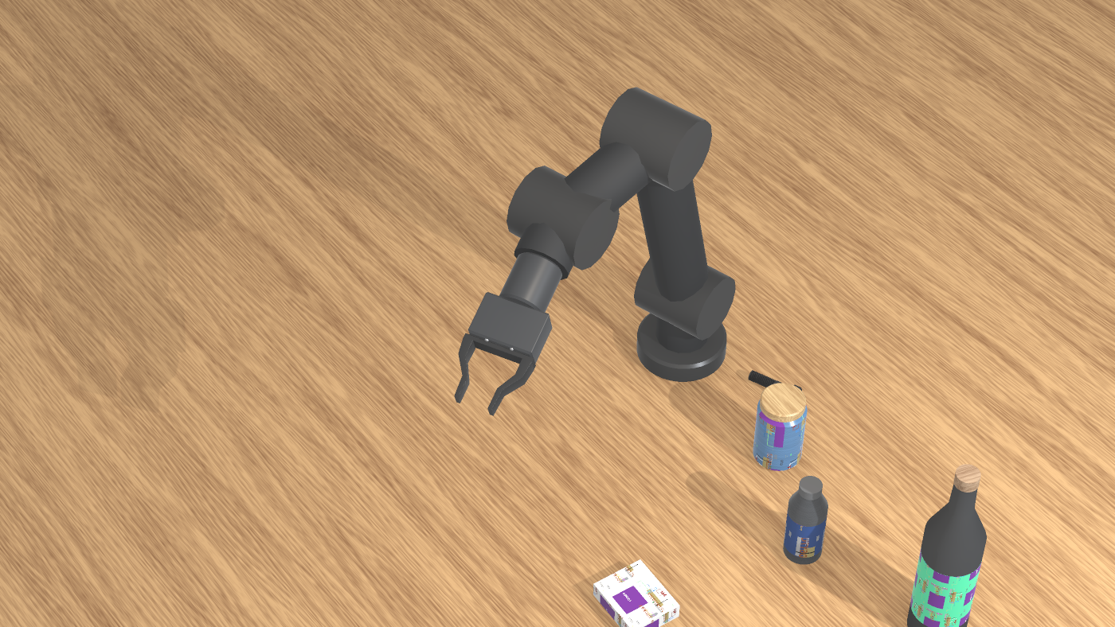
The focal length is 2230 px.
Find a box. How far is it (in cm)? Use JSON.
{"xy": [635, 597], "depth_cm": 286.7}
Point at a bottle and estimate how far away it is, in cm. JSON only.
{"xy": [949, 558], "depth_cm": 271.2}
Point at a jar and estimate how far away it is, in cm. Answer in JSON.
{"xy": [780, 426], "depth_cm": 297.8}
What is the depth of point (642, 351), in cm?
316.7
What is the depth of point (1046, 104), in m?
3.593
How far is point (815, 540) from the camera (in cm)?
290.5
